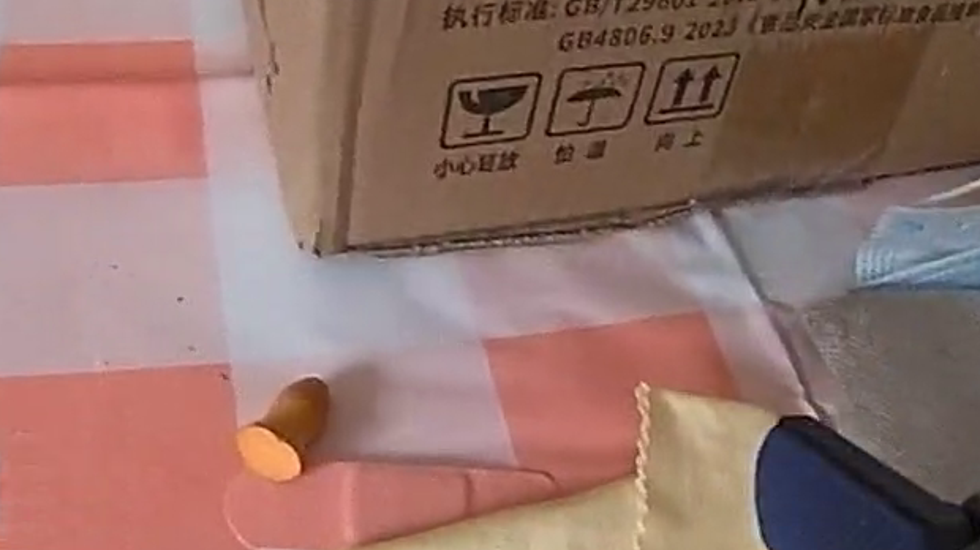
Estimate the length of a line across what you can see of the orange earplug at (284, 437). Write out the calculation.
Physical size ≈ 2.2 cm
Opposite edges: (248, 470), (330, 397)
Size in pixels = √((330 - 248)² + (470 - 397)²) = 110 px
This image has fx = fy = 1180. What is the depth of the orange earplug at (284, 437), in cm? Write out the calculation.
Depth = focal length × physical size / size in pixels = 1180 × 2.2 / 110 = 23.6 cm
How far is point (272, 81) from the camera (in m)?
0.283
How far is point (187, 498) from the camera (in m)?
0.225
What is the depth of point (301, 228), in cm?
26.6
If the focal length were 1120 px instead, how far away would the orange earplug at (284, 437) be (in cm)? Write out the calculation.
Depth = focal length × physical size / size in pixels = 1120 × 2.2 / 110 = 22.4 cm
